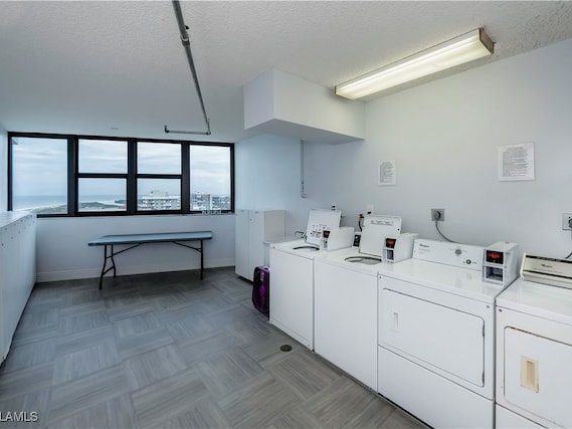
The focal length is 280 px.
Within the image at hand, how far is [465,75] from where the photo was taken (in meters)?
2.34

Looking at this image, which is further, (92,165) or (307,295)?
(92,165)

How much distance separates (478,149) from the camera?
229cm

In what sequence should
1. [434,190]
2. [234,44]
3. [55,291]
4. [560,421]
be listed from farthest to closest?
[55,291], [434,190], [234,44], [560,421]

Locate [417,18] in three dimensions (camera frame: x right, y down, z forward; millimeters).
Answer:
(790, -1175, 1679)

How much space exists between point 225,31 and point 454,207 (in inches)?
89.3

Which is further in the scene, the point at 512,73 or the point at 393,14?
the point at 512,73

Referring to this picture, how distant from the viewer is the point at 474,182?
2320mm

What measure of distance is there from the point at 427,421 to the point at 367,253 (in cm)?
132

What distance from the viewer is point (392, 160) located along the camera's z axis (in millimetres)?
2894

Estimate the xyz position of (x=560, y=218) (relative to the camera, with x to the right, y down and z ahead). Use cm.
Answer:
(189, 3, 191)

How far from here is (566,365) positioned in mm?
1305

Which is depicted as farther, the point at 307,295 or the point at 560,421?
the point at 307,295

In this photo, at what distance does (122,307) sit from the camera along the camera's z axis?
12.2 feet

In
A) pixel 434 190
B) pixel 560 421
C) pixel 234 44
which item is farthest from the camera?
pixel 434 190

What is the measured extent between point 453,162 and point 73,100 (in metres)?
4.00

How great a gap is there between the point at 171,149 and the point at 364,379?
5013 millimetres

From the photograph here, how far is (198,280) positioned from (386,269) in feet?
11.9

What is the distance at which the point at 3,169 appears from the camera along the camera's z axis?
169 inches

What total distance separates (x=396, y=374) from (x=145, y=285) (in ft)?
13.3

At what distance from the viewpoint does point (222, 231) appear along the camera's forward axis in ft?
18.9

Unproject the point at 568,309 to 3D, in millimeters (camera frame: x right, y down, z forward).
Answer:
(1391, 470, 1367)

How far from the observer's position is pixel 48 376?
231 cm
